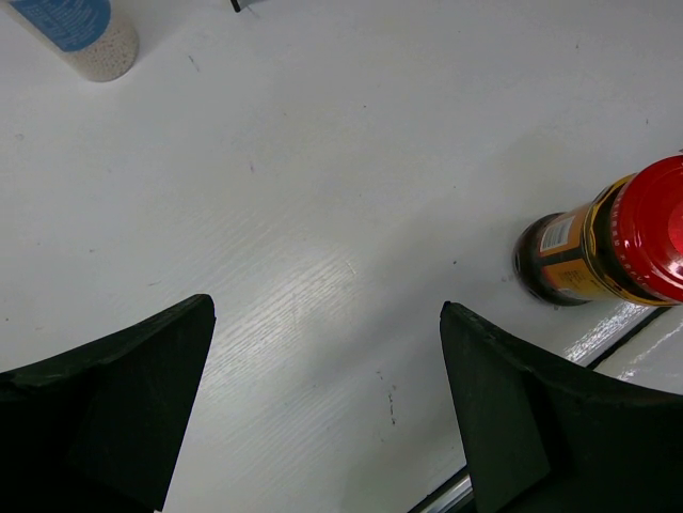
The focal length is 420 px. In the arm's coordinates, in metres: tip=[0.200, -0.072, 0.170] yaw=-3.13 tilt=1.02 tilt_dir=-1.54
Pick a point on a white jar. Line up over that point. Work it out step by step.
White jar: at (89, 32)
Going straight down, the gripper lands at: (342, 313)
Error right in the image ~ -0.178 m
Error up in the image ~ 0.194 m
Image right, in the arm's axes = (cos(yaw), sin(yaw)) = (cos(-3.13), sin(-3.13)) = (-1.000, -0.012)
Image up, in the arm's axes = (-sin(yaw), cos(yaw)) = (0.012, -1.000)
Move = error right * image right + error up * image up = -0.178 * (-1.000, -0.012) + 0.194 * (0.012, -1.000) = (0.180, -0.192) m
New position = tip + move = (0.200, -0.072) + (0.180, -0.192) = (0.380, -0.264) m
Distance to move = sqrt(0.180**2 + (-0.192)**2) = 0.263 m
Lined up to begin with (within 0.02 m)? 0.263 >= 0.02, so no
